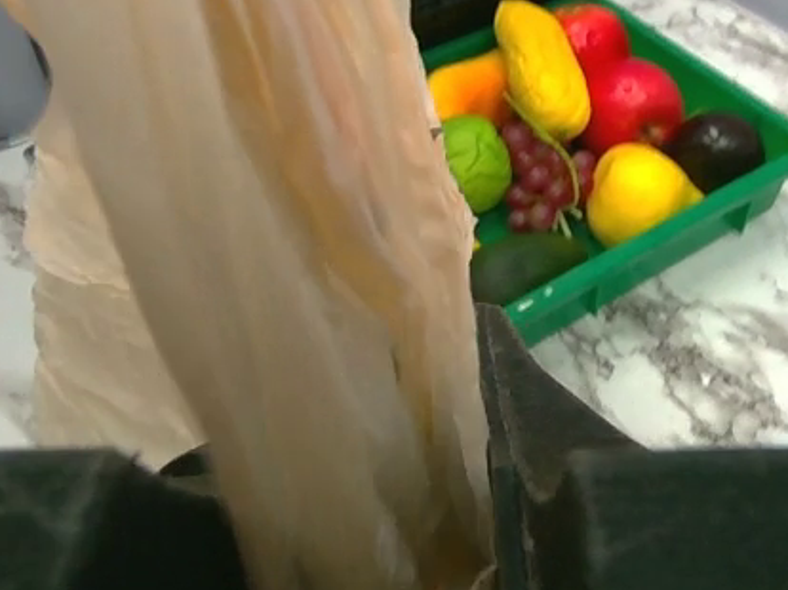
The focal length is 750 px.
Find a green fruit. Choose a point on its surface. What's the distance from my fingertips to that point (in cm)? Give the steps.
Where the fingertips would meet: at (438, 324), depth ≈ 14.9 cm
Green fruit: at (478, 162), depth ≈ 48.8 cm
Ahead = object depth - fingertip depth = 48.8 - 14.9 = 33.9 cm
Right of the fingertips ≈ 1.2 cm
Down from the fingertips ≈ -6.0 cm
Distance = √(ahead² + right² + down²) = √(33.9² + 1.2² + (-6.0)²) = 34.4 cm
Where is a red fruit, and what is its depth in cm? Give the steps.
Location: (636, 96)
Edges: (593, 110), (680, 96)
Size in the image = √((680 - 593)² + (110 - 96)²) = 88 px
Physical size ≈ 6.3 cm
Distance from the camera = focal length · physical size / size in the image = 750 · 6.3 / 88 = 53.7 cm
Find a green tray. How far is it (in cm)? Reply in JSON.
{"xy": [613, 269], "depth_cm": 42.2}
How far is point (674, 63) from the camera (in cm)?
56.1
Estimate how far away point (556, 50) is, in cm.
51.5
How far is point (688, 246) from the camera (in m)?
0.486
